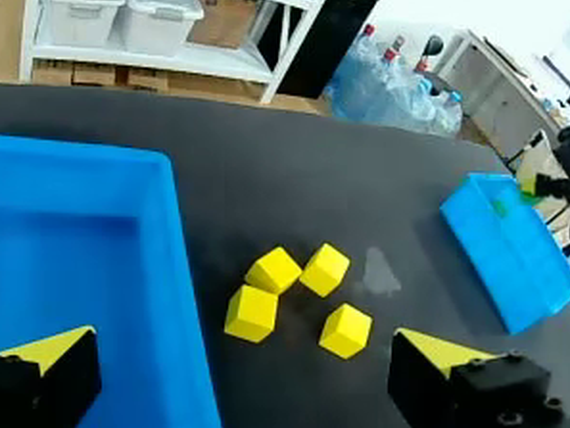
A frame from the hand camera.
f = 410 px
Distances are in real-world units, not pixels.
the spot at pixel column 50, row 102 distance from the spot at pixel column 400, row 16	2324 mm
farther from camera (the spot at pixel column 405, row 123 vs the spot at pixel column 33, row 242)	the spot at pixel column 405, row 123
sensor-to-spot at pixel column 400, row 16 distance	2179 mm
